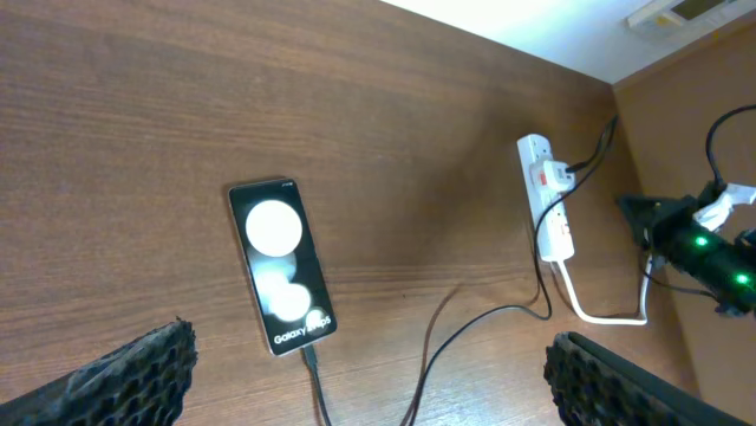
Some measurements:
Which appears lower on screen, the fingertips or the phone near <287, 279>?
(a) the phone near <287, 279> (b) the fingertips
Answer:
b
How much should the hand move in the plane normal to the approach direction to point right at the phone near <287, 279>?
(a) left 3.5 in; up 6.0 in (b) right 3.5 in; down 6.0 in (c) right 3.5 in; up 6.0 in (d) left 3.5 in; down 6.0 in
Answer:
d
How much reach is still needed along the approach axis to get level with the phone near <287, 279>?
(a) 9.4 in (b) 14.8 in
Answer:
a
